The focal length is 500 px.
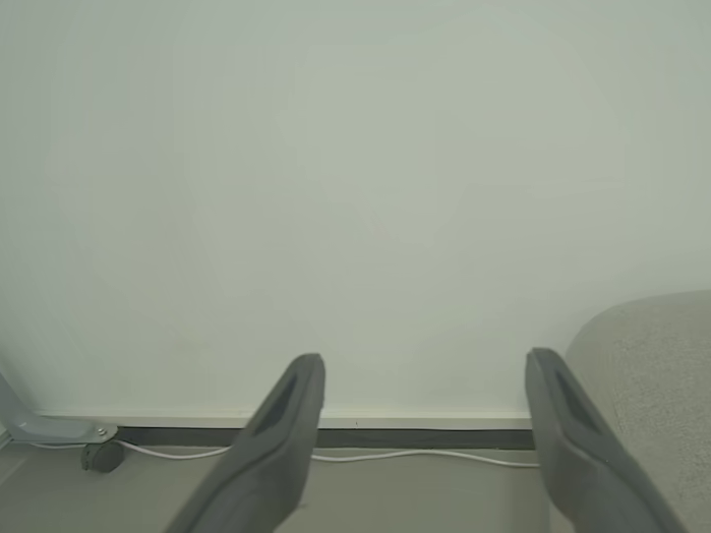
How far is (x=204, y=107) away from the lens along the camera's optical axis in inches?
25.69

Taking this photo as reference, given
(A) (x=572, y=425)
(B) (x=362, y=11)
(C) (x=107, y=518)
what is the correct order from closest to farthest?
(A) (x=572, y=425) → (B) (x=362, y=11) → (C) (x=107, y=518)

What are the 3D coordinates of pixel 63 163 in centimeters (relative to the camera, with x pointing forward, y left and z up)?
(73.7, 39.3, 13.7)

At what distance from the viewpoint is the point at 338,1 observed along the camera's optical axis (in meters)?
0.56

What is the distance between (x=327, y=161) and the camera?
0.64m

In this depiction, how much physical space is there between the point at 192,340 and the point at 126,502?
296 millimetres

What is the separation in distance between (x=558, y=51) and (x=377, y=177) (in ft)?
0.81

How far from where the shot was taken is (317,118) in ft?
2.05

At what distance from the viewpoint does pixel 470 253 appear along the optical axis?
65.1 cm

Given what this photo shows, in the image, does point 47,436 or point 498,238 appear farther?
point 47,436

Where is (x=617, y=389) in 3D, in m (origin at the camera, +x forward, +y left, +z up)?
(0.363, -0.205, -0.095)

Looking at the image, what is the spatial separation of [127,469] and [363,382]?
471mm

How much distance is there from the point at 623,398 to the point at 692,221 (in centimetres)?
32.8

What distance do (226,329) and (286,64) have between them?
403 millimetres

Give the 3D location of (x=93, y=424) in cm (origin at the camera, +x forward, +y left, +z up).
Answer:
(94.1, 47.9, -29.1)

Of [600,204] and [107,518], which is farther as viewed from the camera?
[107,518]

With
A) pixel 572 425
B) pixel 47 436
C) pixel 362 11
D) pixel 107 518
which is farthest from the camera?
pixel 47 436

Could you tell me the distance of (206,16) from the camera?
60.5cm

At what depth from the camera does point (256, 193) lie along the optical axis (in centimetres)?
68.7

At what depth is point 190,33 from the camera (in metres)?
0.62

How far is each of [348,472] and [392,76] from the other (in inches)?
23.28

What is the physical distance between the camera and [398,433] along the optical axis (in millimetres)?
811

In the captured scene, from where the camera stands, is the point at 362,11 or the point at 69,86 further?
the point at 69,86
